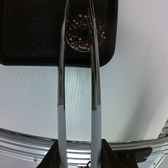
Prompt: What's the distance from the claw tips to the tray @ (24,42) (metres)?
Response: ~0.214 metres.

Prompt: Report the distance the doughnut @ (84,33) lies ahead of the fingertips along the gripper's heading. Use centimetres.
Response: ~14.3 centimetres.

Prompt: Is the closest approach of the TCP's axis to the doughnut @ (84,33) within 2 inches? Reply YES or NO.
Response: NO.

